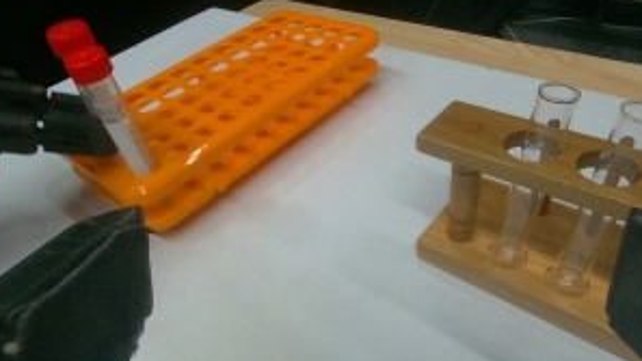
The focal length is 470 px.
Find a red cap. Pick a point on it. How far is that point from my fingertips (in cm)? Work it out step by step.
Where the fingertips would meet: pixel (366, 234), depth ≈ 11.2 cm
Red cap: pixel (87, 63), depth ≈ 22.8 cm
Ahead = object depth − fingertip depth = 22.8 − 11.2 = 11.6 cm
Right of the fingertips ≈ -12.7 cm
Down from the fingertips ≈ -7.5 cm
Distance = √(ahead² + right² + down²) = √(11.6² + (-12.7)² + (-7.5)²) = 18.8 cm
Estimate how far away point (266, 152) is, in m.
0.34
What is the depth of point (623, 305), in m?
0.08
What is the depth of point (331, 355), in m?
0.23
